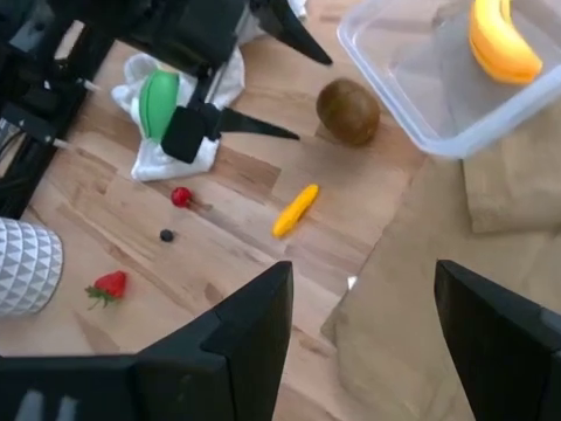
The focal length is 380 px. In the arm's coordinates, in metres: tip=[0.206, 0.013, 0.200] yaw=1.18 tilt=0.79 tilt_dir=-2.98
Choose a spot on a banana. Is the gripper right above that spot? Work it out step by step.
Banana: at (508, 60)
Going straight down, the gripper lands at: (477, 307)
Error right in the image ≈ 0.047 m
Error up in the image ≈ 0.191 m
Image right, in the arm's axes = (cos(yaw), sin(yaw)) = (cos(1.18), sin(1.18)) = (0.381, 0.925)
Image up, in the arm's axes = (-sin(yaw), cos(yaw)) = (-0.925, 0.381)
Move = error right · image right + error up · image up = 0.047 · (0.381, 0.925) + 0.191 · (-0.925, 0.381) = (-0.159, 0.116) m
Goal = tip + move = (0.206, 0.013) + (-0.159, 0.116) = (0.047, 0.129) m
Length of the move = √((-0.159)² + 0.116²) = 0.197 m
Lined up (within 0.02 m)? 0.197 ≥ 0.02, so no
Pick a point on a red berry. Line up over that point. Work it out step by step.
Red berry: at (181, 194)
Going straight down, the gripper lands at: (477, 307)
Error right in the image ≈ -0.313 m
Error up in the image ≈ 0.133 m
Image right, in the arm's axes = (cos(yaw), sin(yaw)) = (cos(1.18), sin(1.18)) = (0.381, 0.925)
Image up, in the arm's axes = (-sin(yaw), cos(yaw)) = (-0.925, 0.381)
Move = error right · image right + error up · image up = -0.313 · (0.381, 0.925) + 0.133 · (-0.925, 0.381) = (-0.242, -0.239) m
Goal = tip + move = (0.206, 0.013) + (-0.242, -0.239) = (-0.036, -0.226) m
Length of the move = √((-0.242)² + (-0.239)²) = 0.340 m
Lined up before moving (within 0.02 m)? 0.340 ≥ 0.02, so no
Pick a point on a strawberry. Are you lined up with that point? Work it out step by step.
Strawberry: at (106, 290)
Going straight down, the gripper lands at: (477, 307)
Error right in the image ≈ -0.409 m
Error up in the image ≈ 0.023 m
Image right, in the arm's axes = (cos(yaw), sin(yaw)) = (cos(1.18), sin(1.18)) = (0.381, 0.925)
Image up, in the arm's axes = (-sin(yaw), cos(yaw)) = (-0.925, 0.381)
Move = error right · image right + error up · image up = -0.409 · (0.381, 0.925) + 0.023 · (-0.925, 0.381) = (-0.177, -0.370) m
Goal = tip + move = (0.206, 0.013) + (-0.177, -0.370) = (0.029, -0.357) m
Length of the move = √((-0.177)² + (-0.370)²) = 0.410 m
Lined up (within 0.02 m)? 0.410 ≥ 0.02, so no
